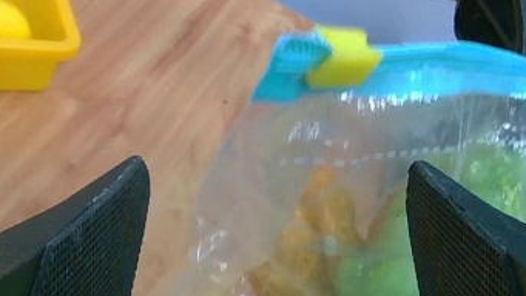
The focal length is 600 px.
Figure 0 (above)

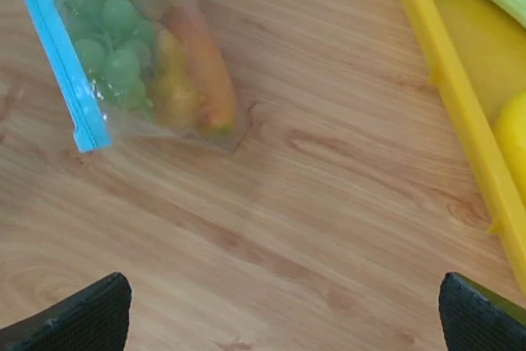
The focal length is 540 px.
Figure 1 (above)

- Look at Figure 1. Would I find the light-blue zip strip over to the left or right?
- Left.
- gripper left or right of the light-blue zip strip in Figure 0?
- Left.
